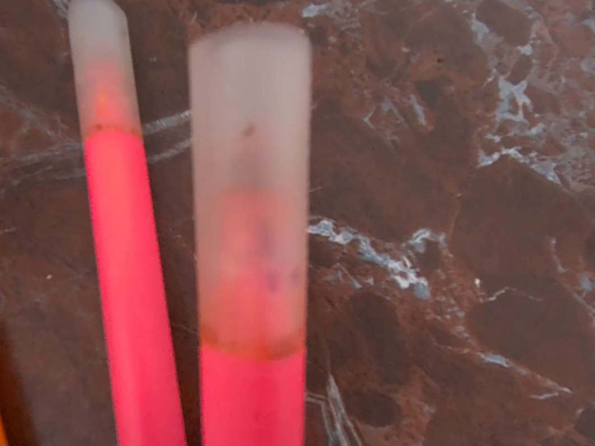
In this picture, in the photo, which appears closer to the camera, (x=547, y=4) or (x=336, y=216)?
(x=336, y=216)

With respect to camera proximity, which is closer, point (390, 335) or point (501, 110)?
point (390, 335)

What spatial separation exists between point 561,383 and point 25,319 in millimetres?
154

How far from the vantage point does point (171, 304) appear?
97 millimetres

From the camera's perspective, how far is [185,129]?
10.9 centimetres

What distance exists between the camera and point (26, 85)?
3.97 inches

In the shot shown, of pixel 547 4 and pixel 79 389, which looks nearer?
pixel 79 389

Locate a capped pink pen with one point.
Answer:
[252,439]

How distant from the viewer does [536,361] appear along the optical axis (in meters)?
0.119

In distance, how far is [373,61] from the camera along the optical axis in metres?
0.129

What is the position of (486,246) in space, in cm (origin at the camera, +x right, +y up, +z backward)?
(5.7, -0.8, -12.4)

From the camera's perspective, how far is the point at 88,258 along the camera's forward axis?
0.095 m

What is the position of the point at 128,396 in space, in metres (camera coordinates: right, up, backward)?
(-0.039, -0.038, -0.080)

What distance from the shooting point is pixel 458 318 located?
11.7 cm

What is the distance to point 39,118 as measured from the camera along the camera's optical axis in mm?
100

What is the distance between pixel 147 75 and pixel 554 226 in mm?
134

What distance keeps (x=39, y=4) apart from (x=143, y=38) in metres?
0.030

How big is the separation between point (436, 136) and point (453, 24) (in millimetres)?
39
